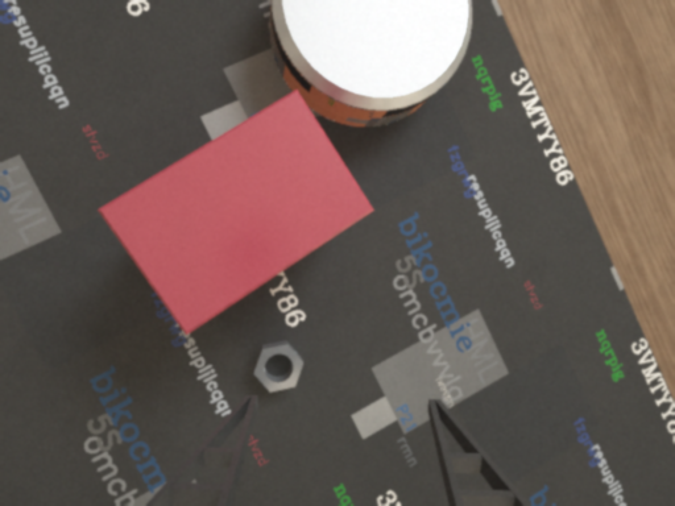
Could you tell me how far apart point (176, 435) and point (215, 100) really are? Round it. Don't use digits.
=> fifteen centimetres
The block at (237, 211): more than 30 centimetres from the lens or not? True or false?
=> false
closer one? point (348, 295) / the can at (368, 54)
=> the can at (368, 54)
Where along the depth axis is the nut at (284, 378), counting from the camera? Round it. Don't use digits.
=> twenty-one centimetres
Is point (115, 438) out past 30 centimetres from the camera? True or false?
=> false
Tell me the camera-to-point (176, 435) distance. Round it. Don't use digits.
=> twenty-one centimetres
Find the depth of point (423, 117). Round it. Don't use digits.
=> twenty-three centimetres
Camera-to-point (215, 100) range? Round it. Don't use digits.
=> twenty-one centimetres
